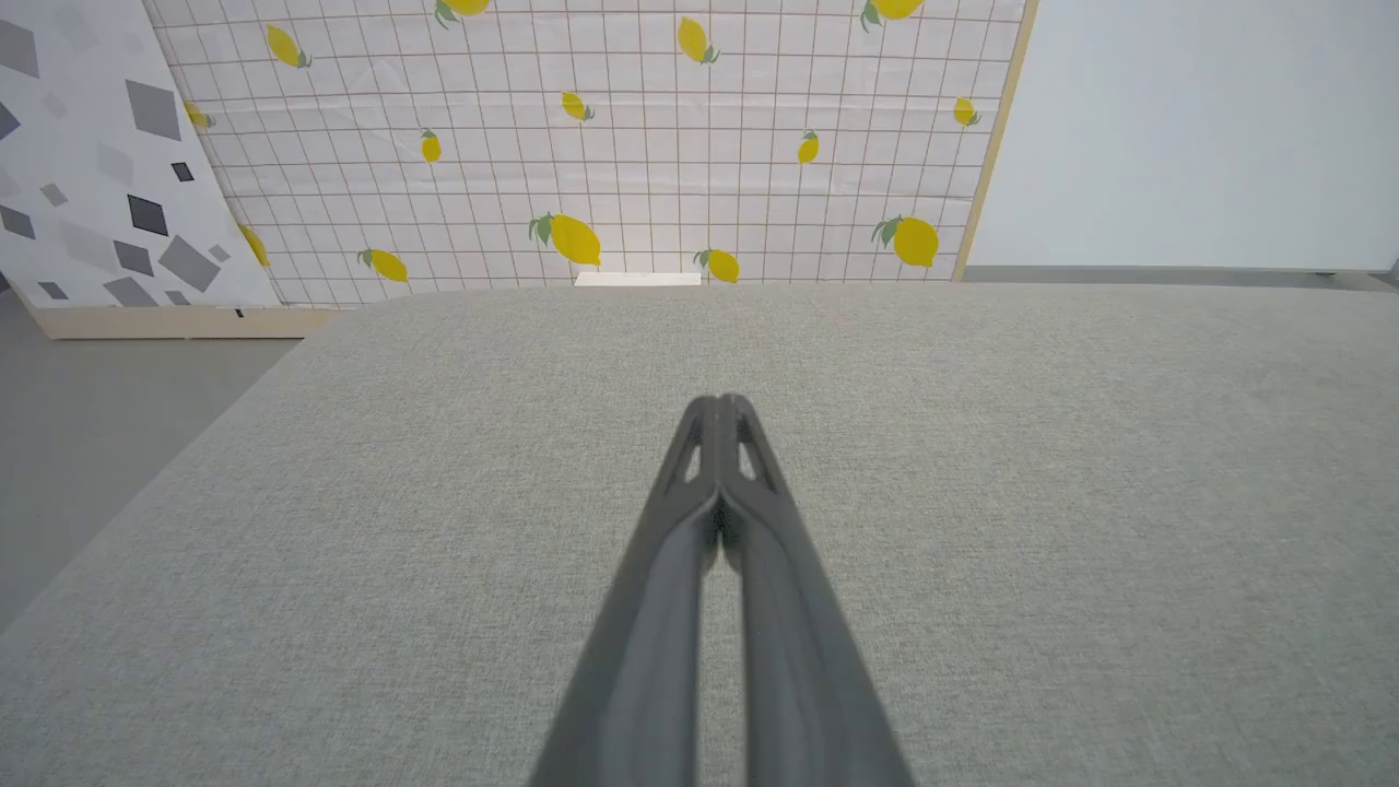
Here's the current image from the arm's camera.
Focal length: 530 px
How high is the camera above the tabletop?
19.3 centimeters

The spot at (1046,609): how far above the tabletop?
0.0 centimeters

